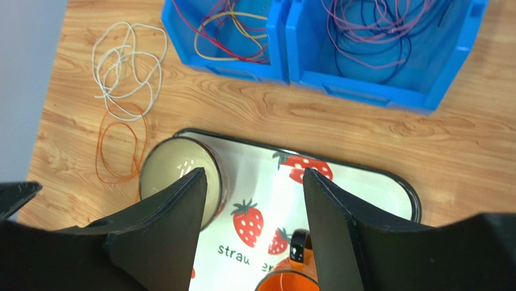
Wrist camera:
> With columns numbered from the right edge, is the column shift that would bring the blue bin at [412, 92] to the centre negative or positive?
Positive.
> Because of the blue bin at [412, 92], which side of the frame is the safe lane, left or right?
Left.
